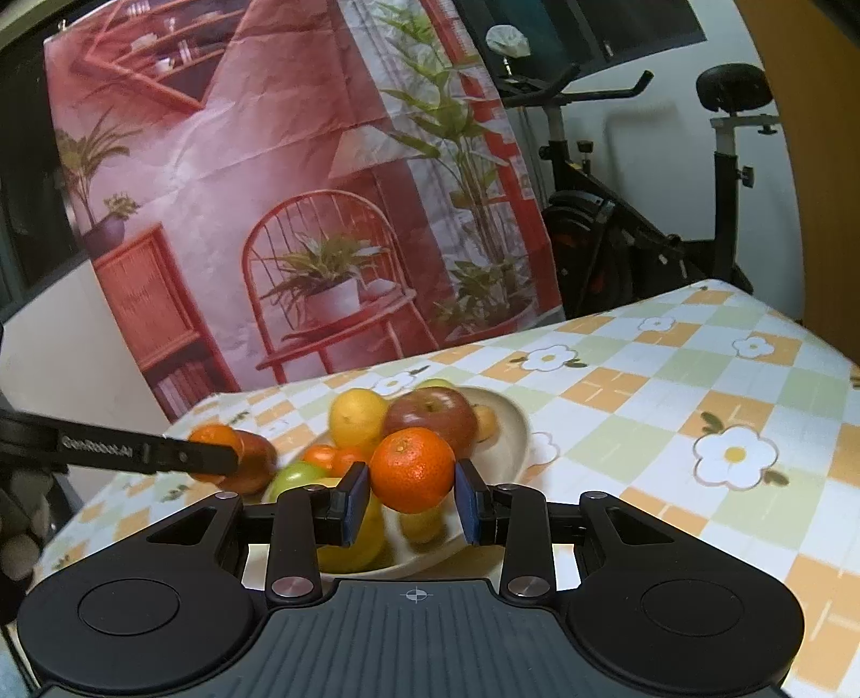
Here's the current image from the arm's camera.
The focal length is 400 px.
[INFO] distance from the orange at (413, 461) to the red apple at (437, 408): 108 mm
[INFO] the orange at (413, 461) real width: 30 mm
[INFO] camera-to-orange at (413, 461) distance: 136 mm
